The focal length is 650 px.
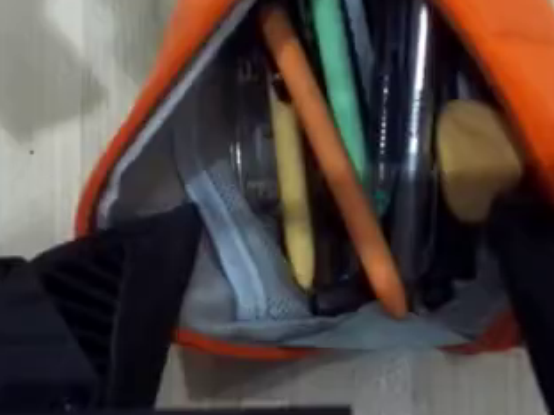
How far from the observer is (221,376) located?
26.7 centimetres

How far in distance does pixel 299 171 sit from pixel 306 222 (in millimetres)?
18

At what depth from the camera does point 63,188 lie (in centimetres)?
28.0

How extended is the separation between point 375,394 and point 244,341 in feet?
0.222

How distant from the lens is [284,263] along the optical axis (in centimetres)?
22.7

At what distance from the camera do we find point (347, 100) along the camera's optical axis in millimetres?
211

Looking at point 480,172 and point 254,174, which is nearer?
point 480,172

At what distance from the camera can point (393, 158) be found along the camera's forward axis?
0.216 metres

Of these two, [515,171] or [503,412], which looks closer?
[515,171]

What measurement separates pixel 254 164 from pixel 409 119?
0.180 ft

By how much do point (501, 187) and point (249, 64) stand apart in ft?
0.305

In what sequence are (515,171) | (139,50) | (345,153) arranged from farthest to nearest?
1. (139,50)
2. (345,153)
3. (515,171)

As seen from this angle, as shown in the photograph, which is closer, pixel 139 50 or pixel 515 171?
pixel 515 171

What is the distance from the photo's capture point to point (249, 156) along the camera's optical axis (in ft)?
0.736

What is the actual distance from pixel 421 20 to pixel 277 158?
2.66 inches

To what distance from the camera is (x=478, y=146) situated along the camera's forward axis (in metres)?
0.204

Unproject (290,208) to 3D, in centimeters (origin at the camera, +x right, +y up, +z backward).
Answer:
(0.5, 0.0, -22.7)

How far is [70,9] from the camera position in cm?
27.5

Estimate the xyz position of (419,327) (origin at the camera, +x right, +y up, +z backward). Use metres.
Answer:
(0.049, -0.041, -0.219)

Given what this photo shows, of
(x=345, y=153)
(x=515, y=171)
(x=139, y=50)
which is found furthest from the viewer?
(x=139, y=50)

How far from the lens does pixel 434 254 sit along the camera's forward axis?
22.1cm

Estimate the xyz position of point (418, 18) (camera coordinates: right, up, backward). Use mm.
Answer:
(47, 63, -211)
